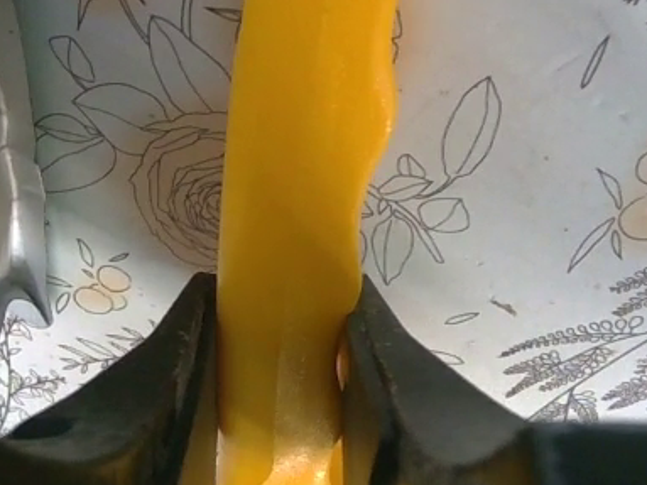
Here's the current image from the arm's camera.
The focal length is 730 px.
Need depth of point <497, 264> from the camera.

around 0.144 m

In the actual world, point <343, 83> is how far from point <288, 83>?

around 0.008 m

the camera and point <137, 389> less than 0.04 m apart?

no

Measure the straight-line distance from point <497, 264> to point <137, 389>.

around 0.080 m

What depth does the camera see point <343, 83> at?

around 0.099 m

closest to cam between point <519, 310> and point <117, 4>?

point <117, 4>

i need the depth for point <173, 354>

around 0.101 m

